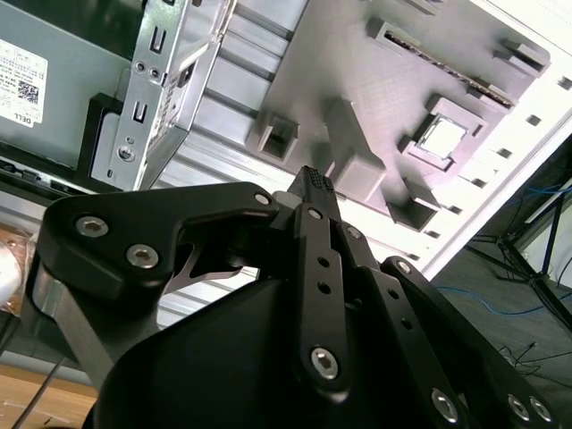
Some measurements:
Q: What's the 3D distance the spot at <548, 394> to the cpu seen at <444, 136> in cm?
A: 260 centimeters
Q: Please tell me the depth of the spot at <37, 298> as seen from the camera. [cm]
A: 8 centimeters
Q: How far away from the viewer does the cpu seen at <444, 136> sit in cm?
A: 34 centimeters
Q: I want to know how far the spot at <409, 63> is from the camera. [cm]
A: 32 centimeters
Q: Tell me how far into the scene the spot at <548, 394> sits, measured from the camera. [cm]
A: 214 centimeters
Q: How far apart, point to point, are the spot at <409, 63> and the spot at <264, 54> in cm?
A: 13 centimeters
